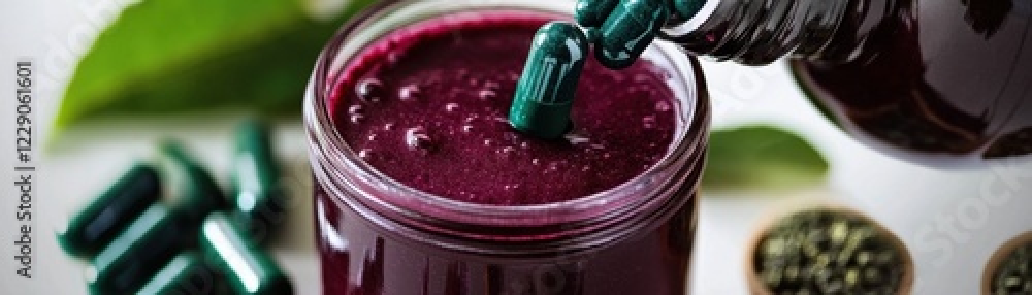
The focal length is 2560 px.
How far apart are the green leaf seen at x=760, y=159 and the capsule on table seen at x=256, y=182 in real space, point to point? In mm, please. -> approx 88 mm
The capsule on table seen at x=256, y=182: how wide? In mm, please. -> It measures about 8 mm.
